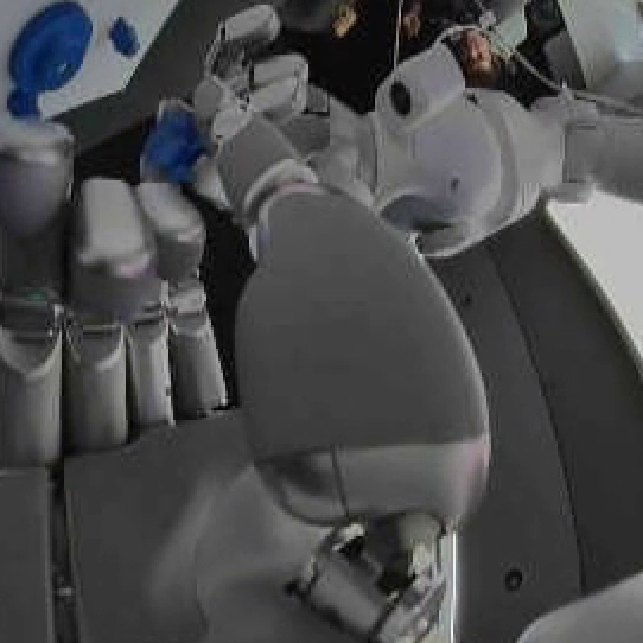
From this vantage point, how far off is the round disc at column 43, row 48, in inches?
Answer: The camera is 4.0 in from the round disc at column 43, row 48.
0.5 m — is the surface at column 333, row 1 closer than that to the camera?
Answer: no
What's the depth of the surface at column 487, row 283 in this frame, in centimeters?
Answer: Looks like 215.4 cm.
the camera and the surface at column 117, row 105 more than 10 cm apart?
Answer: yes
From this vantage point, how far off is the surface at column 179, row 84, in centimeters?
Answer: Looks like 42.9 cm.
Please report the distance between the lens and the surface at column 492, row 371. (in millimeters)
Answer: Roughly 2126 mm.
